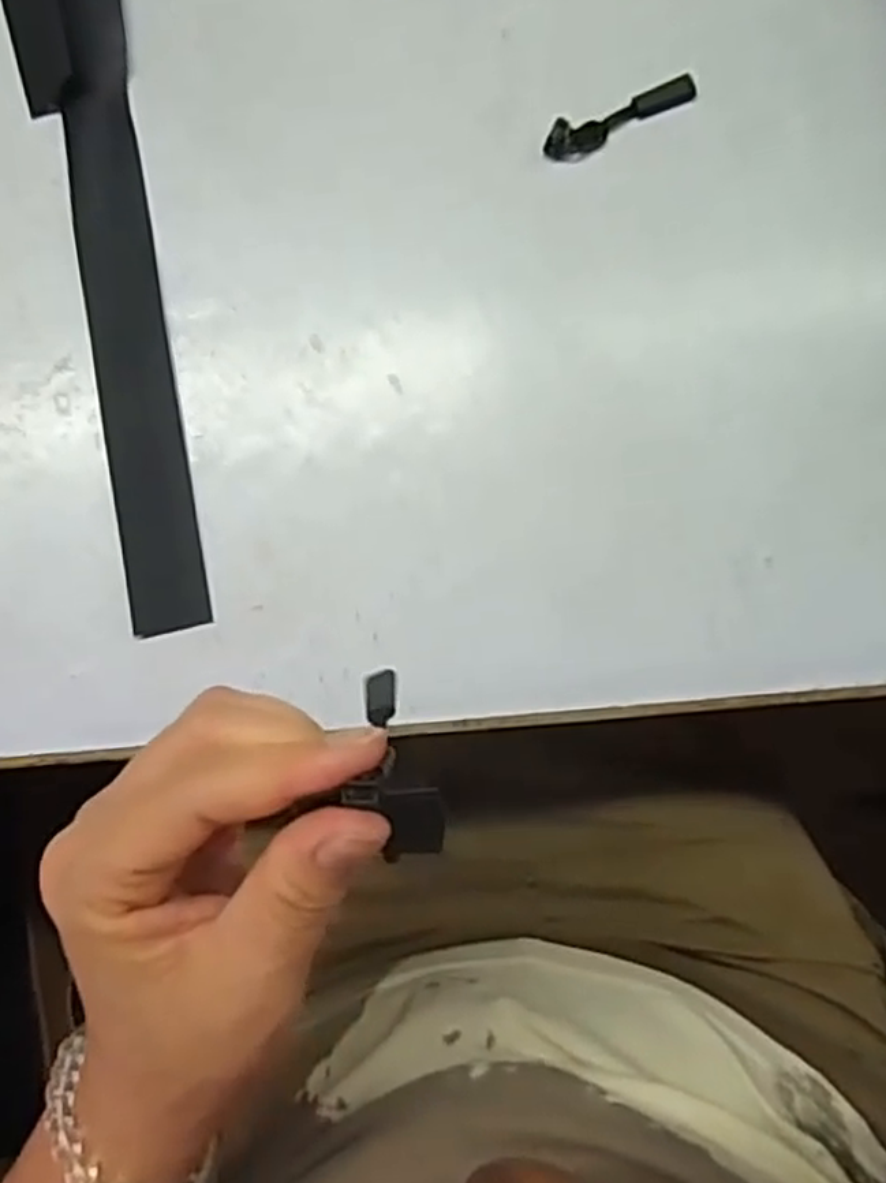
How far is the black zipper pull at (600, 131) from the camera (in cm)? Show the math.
Edges: (542, 150), (698, 94)
Physical span ≈ 6.5 cm
Span in pixels = √((698 - 542)² + (150 - 94)²) = 166 px
Focal length ≈ 950 px
Distance from the camera = focal length · physical span / span in pixels = 950 · 6.5 / 166 = 37.2 cm
